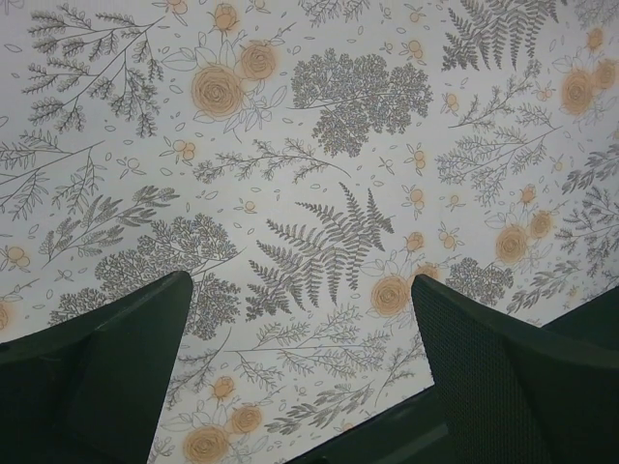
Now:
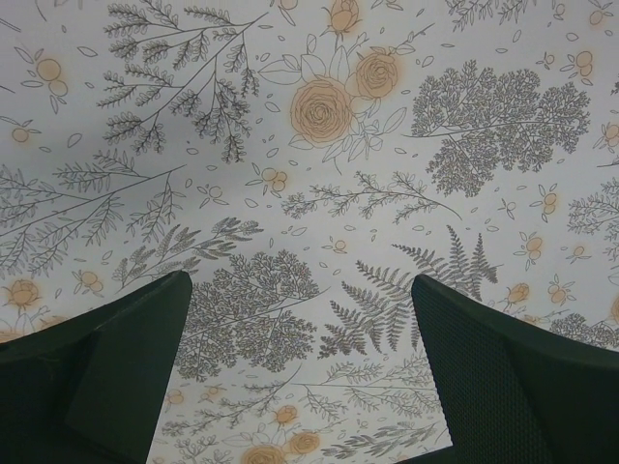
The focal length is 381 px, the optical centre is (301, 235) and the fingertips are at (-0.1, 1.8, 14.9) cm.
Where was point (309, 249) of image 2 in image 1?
[222, 211]
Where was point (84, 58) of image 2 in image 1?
[11, 53]
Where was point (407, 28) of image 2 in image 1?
[275, 26]
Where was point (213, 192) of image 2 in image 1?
[131, 164]
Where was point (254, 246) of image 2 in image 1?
[173, 212]
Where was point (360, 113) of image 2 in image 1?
[249, 91]
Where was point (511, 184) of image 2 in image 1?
[384, 144]
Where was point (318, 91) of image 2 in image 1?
[212, 75]
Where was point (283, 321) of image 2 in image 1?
[208, 284]
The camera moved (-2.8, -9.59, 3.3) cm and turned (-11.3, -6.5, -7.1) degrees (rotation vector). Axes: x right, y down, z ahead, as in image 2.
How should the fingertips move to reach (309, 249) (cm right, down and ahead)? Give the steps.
Match in image 1: (222, 211)
Lens distortion: small
Corrected for the turn = (222, 211) rotated by (11.3, 6.5, 7.1) degrees = (273, 128)
Disparity in y = 128 - 249 = -121 px
Pixels from centre = 128 - 235 = -107 px
Depth = (focal length * move down - pixels from centre * move ahead) / disparity = (381 * (-9.59) - (-107) * 3.3) / (-121) = (-3653.79 - (-353.1)) / (-121) = -3300.69 / (-121) = 27.3 cm
Right of the camera = (x - centre x) * depth / focal length = (309 - 301) * 27.3 / 381 = 0.6 cm
Down from the camera = (y - centre y) * depth / focal length = (249 - 235) * 27.3 / 381 = 1.0 cm
From the fingertips = (right, down, depth) - fingertips = (0.6, 1.0, 27.3) - (-0.1, 1.8, 14.9) = (0.7, -0.8, 12.4) cm
If I closed now, would that point be between the fingertips? no
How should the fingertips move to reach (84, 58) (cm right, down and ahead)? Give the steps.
Match in image 1: (11, 53)
Lens distortion: small
Corrected for the turn = (11, 53) rotated by (11.3, 6.5, 7.1) degrees = (72, -66)
Disparity in y = -66 - 58 = -124 px
Pixels from centre = -66 - 235 = -301 px
Depth = (focal length * move down - pixels from centre * move ahead) / disparity = (381 * (-9.59) - (-301) * 3.3) / (-124) = (-3653.79 - (-993.3)) / (-124) = -2660.49 / (-124) = 21.5 cm
Right of the camera: about -12.5 cm
Down from the camera: about -10.2 cm
From the fingertips = (right, down, depth) - fingertips = (-12.5, -10.2, 21.5) - (-0.1, 1.8, 14.9) = (-12.4, -12.0, 6.6) cm
If I closed now, would that point be between the fingertips? no
